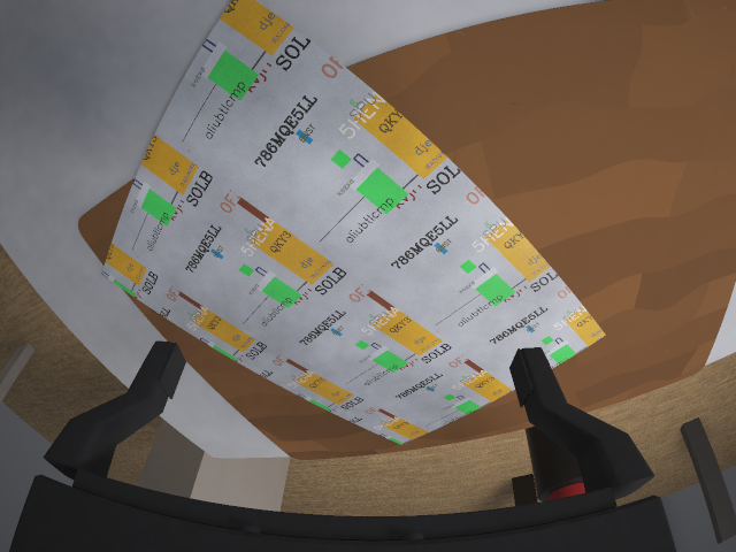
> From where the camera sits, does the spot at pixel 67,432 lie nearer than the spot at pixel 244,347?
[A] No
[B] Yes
B
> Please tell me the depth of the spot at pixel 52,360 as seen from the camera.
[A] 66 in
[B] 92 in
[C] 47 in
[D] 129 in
A
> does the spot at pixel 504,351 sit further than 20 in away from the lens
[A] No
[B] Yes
A
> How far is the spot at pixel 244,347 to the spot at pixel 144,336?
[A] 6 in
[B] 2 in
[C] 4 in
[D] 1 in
C
